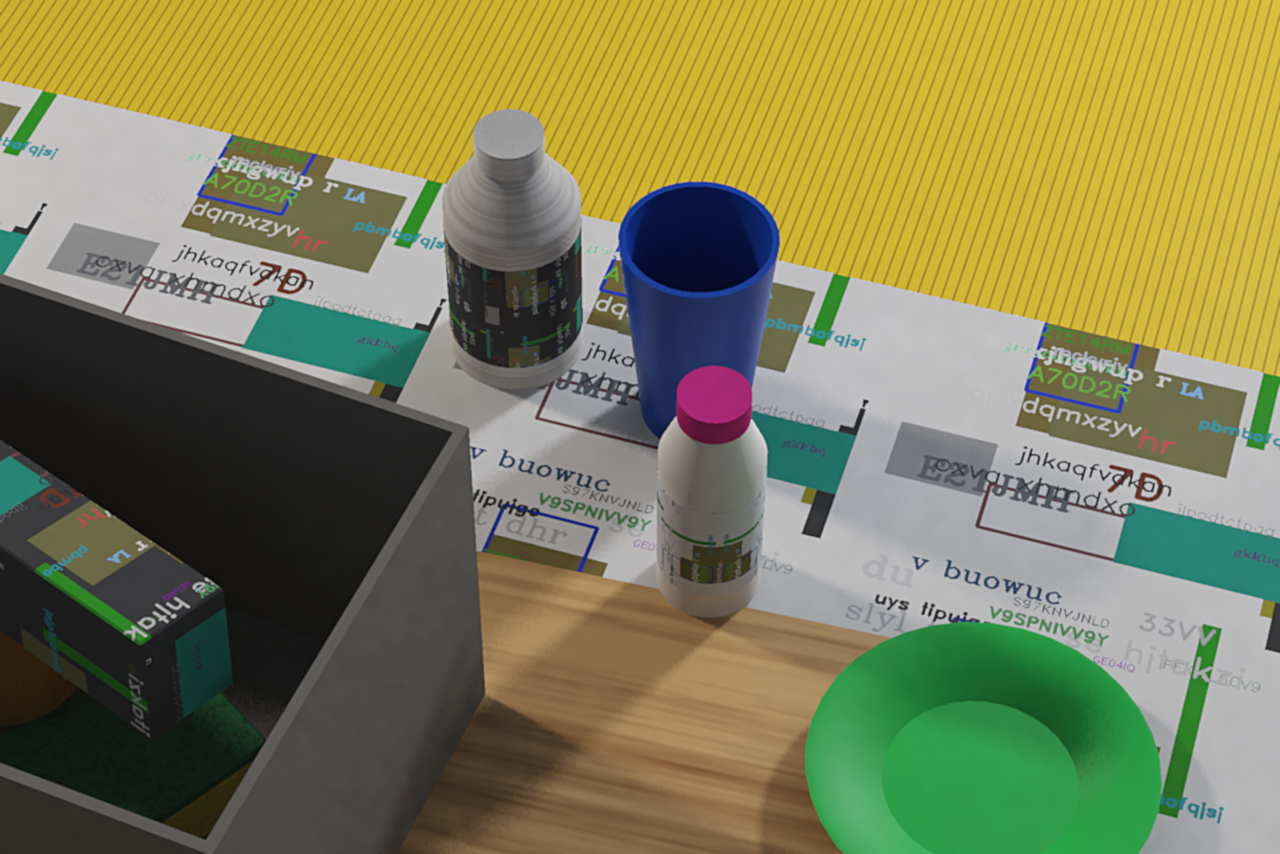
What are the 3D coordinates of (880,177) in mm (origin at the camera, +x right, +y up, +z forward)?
(185, 191, 2269)

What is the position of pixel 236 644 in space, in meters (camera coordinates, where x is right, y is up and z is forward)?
(-0.168, -0.091, 1.231)

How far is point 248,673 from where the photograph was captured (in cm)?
122.2

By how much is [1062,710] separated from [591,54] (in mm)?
1243

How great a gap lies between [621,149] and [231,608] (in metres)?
1.097

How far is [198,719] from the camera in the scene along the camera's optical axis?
116.6cm

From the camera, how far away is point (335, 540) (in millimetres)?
1173

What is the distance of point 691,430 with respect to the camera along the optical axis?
116.8 cm

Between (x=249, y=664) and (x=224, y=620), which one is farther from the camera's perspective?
(x=249, y=664)

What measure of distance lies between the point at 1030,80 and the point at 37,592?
4.655 ft

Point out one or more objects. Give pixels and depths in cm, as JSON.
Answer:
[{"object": "bottle", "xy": [513, 257], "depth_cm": 126.3}, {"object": "plate", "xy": [981, 749], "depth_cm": 119.8}]

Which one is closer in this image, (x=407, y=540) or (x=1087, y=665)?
(x=407, y=540)

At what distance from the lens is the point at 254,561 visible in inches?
47.56

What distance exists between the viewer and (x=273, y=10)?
239.0 centimetres

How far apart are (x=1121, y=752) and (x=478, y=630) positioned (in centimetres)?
26.2

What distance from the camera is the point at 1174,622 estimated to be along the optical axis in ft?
4.089

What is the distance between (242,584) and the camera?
122.5 centimetres
